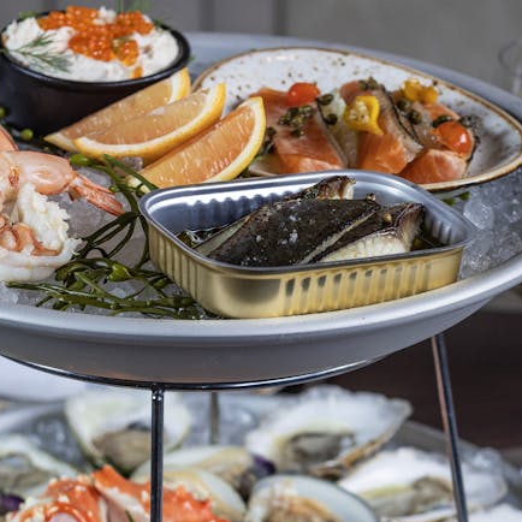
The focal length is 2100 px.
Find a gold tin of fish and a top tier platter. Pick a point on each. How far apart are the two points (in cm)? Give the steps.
Gold tin of fish: pixel (300, 278), depth ≈ 66.2 cm
Top tier platter: pixel (183, 339), depth ≈ 65.8 cm
Offset across the image ≈ 4.2 cm
Depth offset = 66.2 − 65.8 = 0.4 cm
Distance = √(offset across the image² + depth offset²) = √(4.2² + 0.4²) = 4.2 cm
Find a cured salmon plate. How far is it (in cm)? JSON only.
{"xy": [375, 138], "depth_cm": 80.8}
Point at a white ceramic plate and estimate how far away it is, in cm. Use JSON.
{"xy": [353, 66], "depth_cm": 88.0}
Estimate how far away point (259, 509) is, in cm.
89.5
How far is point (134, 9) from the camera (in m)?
0.862
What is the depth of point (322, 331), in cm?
66.1
